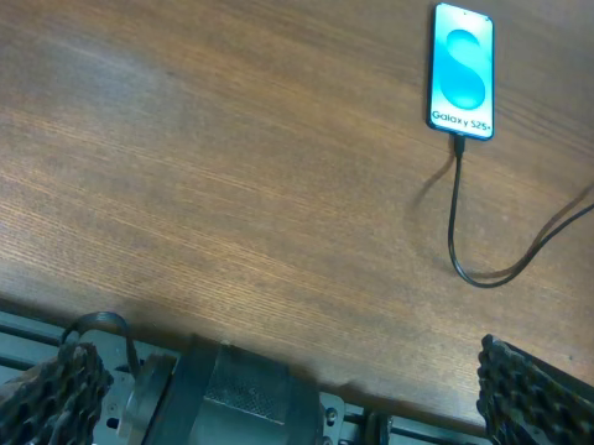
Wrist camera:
**I'd like the distance from the camera to pixel (x=11, y=203). Report lengths in centimeters.**
30.9

**Hey, which is nearer the camera, pixel (x=78, y=383) or pixel (x=553, y=195)?**
pixel (x=78, y=383)

**what is distance between pixel (x=239, y=288) and pixel (x=11, y=203)
Report lengths in centimeters.**
19.0

